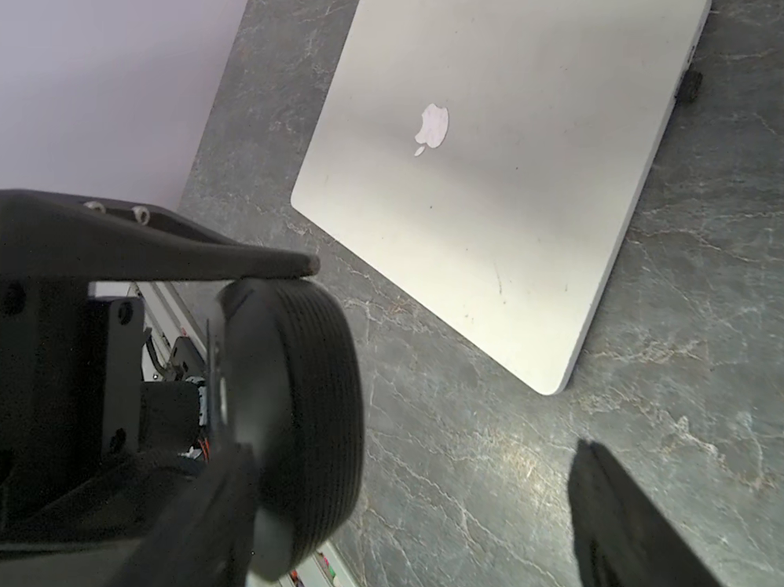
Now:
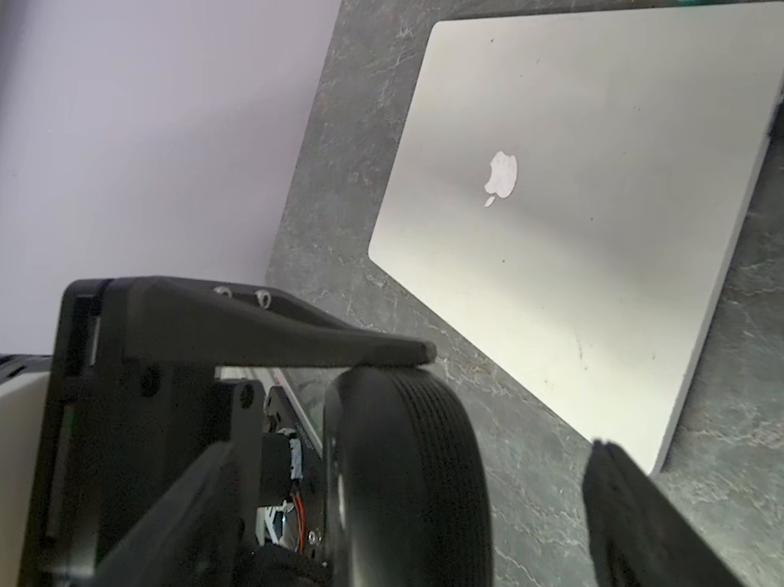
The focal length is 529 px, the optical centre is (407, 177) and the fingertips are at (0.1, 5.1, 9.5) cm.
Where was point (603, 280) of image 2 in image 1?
[524, 223]
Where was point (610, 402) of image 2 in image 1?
[526, 330]
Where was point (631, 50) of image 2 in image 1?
[562, 15]
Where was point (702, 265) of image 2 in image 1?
[611, 209]
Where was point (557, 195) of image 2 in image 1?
[484, 145]
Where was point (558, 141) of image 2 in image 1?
[488, 96]
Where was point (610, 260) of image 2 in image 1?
[531, 206]
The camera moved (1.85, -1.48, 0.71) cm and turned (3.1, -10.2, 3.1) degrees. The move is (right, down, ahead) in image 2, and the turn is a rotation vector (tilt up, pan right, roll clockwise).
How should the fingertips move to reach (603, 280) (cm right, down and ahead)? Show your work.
Match in image 1: (524, 223)
Lens distortion: small, but non-square pixels can throw off triangulation
Depth by eye ~ 27.8 cm
Right of the camera ~ 10.3 cm
Down from the camera ~ 5.0 cm
Offset = (right, down, depth) - fingertips = (10.3, 5.0, 27.8) - (0.1, 5.1, 9.5) = (10.2, -0.1, 18.3) cm
Would closing now pinch that exact spot? no
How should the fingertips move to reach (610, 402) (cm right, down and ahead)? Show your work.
Match in image 1: (526, 330)
Lens distortion: small, but non-square pixels can throw off triangulation
Depth by eye ~ 25.9 cm
Right of the camera ~ 9.9 cm
Down from the camera ~ 10.3 cm
Offset = (right, down, depth) - fingertips = (9.9, 10.3, 25.9) - (0.1, 5.1, 9.5) = (9.8, 5.2, 16.4) cm
Would closing now pinch that exact spot? no
